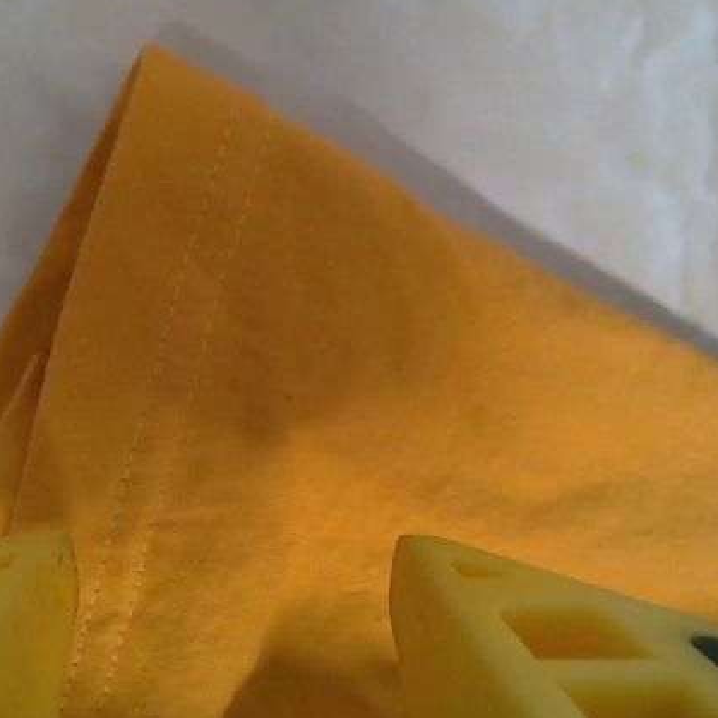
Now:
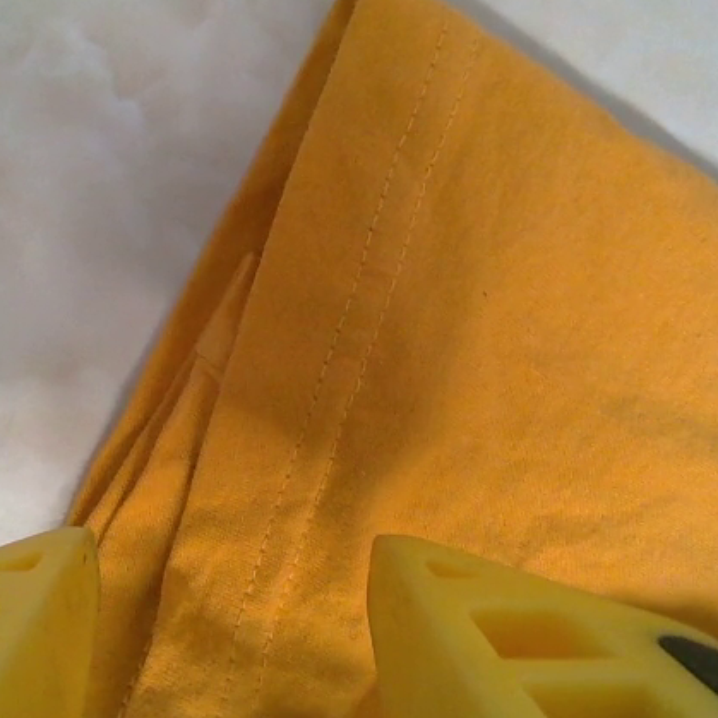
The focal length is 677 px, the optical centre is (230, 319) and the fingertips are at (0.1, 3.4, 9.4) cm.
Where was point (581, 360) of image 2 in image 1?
[391, 445]
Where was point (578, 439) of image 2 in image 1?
[386, 521]
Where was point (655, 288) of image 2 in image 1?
[465, 373]
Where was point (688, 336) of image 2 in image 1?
[501, 418]
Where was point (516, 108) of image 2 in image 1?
[314, 198]
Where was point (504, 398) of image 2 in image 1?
[311, 484]
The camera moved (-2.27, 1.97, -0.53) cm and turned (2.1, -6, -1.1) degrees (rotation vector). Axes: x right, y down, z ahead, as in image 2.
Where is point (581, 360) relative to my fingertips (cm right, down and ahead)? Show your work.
Same point in image 1: (391, 445)
Lens distortion: small
With the camera's turn undone = (391, 445) rotated by (-2.1, 6, 1.1) degrees = (467, 479)
Shift in y = 479 - 360 = 119 px
Pixels from centre = 479 - 319 = 160 px
Depth = (focal length * move down - pixels from centre * move ahead) / shift = (677 * 1.97 - 160 * (-0.53)) / 119 = (1333.69 - (-84.8)) / 119 = 1418.49 / 119 = 11.9 cm
Right of the camera = (x - centre x) * depth / focal length = (581 - 230) * 11.9 / 677 = 6.2 cm
Down from the camera = (y - centre y) * depth / focal length = (360 - 319) * 11.9 / 677 = 0.7 cm
Offset = (right, down, depth) - fingertips = (6.2, 0.7, 11.9) - (0.1, 3.4, 9.4) = (6.1, -2.7, 2.5) cm
Is that point where the fingertips would close? no
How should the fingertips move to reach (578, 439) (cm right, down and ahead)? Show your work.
Same point in image 1: (386, 521)
Lens distortion: small
With the camera's turn undone = (386, 521) rotated by (-2.1, 6, 1.1) degrees = (461, 559)
Shift in y = 559 - 439 = 120 px
Pixels from centre = 559 - 319 = 240 px
Depth = (focal length * move down - pixels from centre * move ahead) / shift = (677 * 1.97 - 240 * (-0.53)) / 120 = (1333.69 - (-127.2)) / 120 = 1460.89 / 120 = 12.2 cm
Right of the camera = (x - centre x) * depth / focal length = (578 - 230) * 12.2 / 677 = 6.3 cm
Down from the camera = (y - centre y) * depth / focal length = (439 - 319) * 12.2 / 677 = 2.2 cm
Offset = (right, down, depth) - fingertips = (6.3, 2.2, 12.2) - (0.1, 3.4, 9.4) = (6.2, -1.2, 2.8) cm
Is that point where the fingertips would close? no
